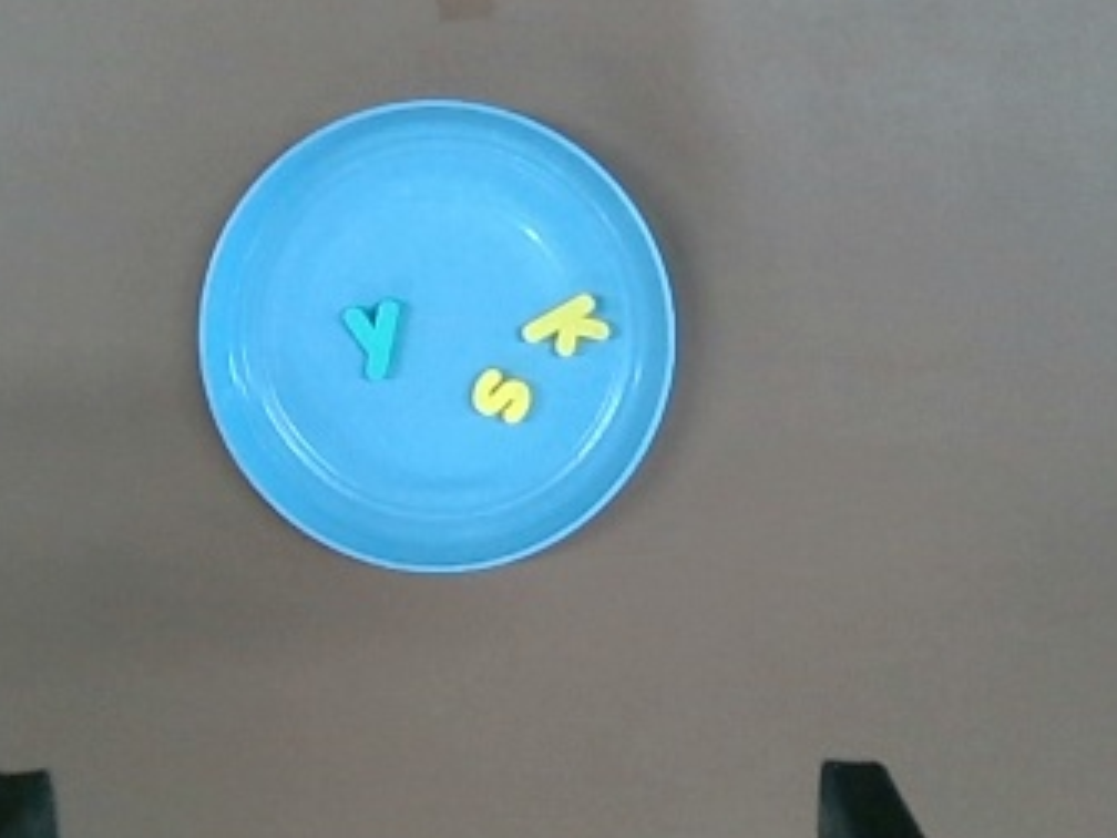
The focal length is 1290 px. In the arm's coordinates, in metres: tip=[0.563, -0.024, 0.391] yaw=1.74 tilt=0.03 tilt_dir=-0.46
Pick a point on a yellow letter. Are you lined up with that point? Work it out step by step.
Yellow letter: at (563, 324)
Spot straight below the gripper: (519, 347)
Offset right in the picture: about 0.019 m
Offset up in the picture: about 0.010 m
Picture right, in the arm's axes = (cos(yaw), sin(yaw)) = (cos(1.74), sin(1.74)) = (-0.168, 0.986)
Picture up, in the arm's axes = (-sin(yaw), cos(yaw)) = (-0.986, -0.168)
Move = offset right * picture right + offset up * picture up = 0.019 * (-0.168, 0.986) + 0.010 * (-0.986, -0.168) = (-0.013, 0.017) m
Target = tip + move = (0.563, -0.024) + (-0.013, 0.017) = (0.550, -0.007) m
Length of the move = sqrt((-0.013)^2 + 0.017^2) = 0.021 m
Lined up (within 0.02 m)? 0.021 >= 0.02, so no
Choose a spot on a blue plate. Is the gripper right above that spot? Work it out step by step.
Blue plate: at (437, 430)
Spot straight below the gripper: (519, 347)
Offset right in the picture: about -0.036 m
Offset up in the picture: about -0.035 m
Picture right, in the arm's axes = (cos(yaw), sin(yaw)) = (cos(1.74), sin(1.74)) = (-0.168, 0.986)
Picture up, in the arm's axes = (-sin(yaw), cos(yaw)) = (-0.986, -0.168)
Move = offset right * picture right + offset up * picture up = -0.036 * (-0.168, 0.986) + (-0.035) * (-0.986, -0.168) = (0.041, -0.030) m
Target = tip + move = (0.563, -0.024) + (0.041, -0.030) = (0.604, -0.054) m
Length of the move = sqrt(0.041^2 + (-0.030)^2) = 0.051 m
Lined up (within 0.02 m)? 0.051 >= 0.02, so no
